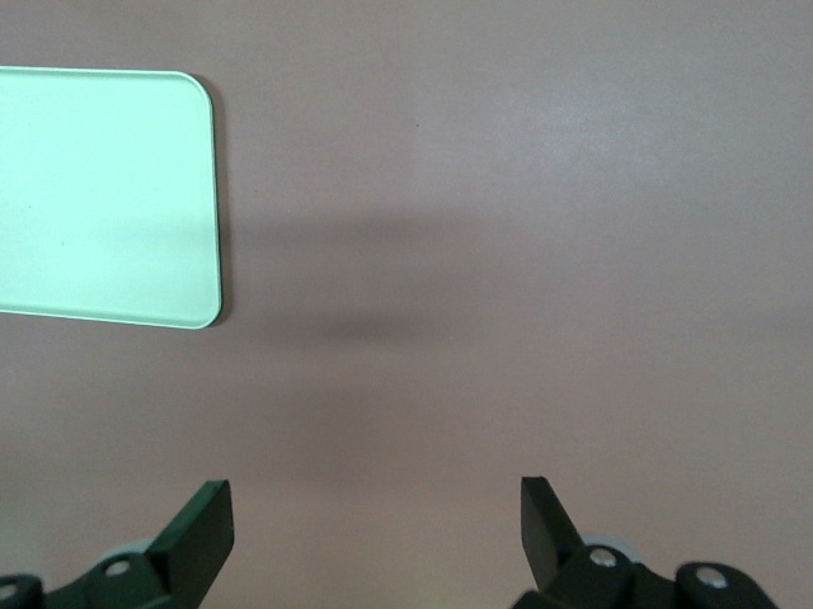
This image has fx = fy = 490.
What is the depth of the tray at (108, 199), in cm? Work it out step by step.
Physical size ≈ 27.1 cm
Edges: (110, 70), (110, 320)
Size in the image = 320 − 70 = 250 px
Depth = focal length × physical size / size in the image = 490 × 27.1 / 250 = 53.1 cm
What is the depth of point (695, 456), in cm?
51.6
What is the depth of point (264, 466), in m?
0.59
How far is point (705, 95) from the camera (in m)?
0.43
